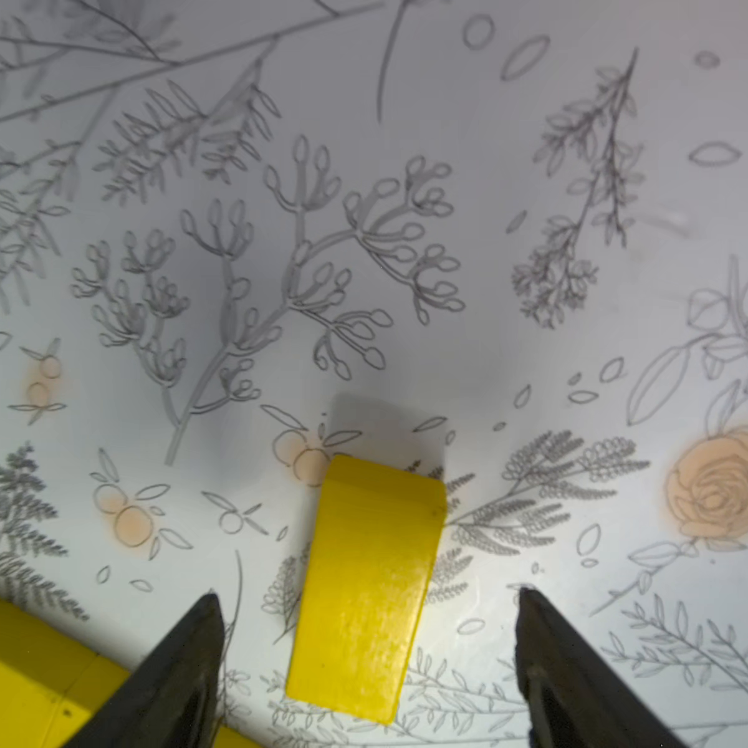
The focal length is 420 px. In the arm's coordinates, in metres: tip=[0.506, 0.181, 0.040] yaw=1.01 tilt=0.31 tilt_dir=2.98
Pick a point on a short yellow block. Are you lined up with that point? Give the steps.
Short yellow block: at (373, 518)
Spot straight below the gripper: (372, 588)
Offset right in the image: about 0.000 m
Offset up in the image: about 0.018 m
Image right, in the arm's axes = (cos(yaw), sin(yaw)) = (cos(1.01), sin(1.01)) = (0.532, 0.847)
Image up, in the arm's axes = (-sin(yaw), cos(yaw)) = (-0.847, 0.532)
Move = offset right * image right + offset up * image up = 0.000 * (0.532, 0.847) + 0.018 * (-0.847, 0.532) = (-0.015, 0.010) m
New position = tip + move = (0.506, 0.181) + (-0.015, 0.010) = (0.491, 0.191) m
Length of the move = sqrt((-0.015)^2 + 0.010^2) = 0.018 m
Lined up (within 0.02 m)? 0.018 < 0.02, so yes
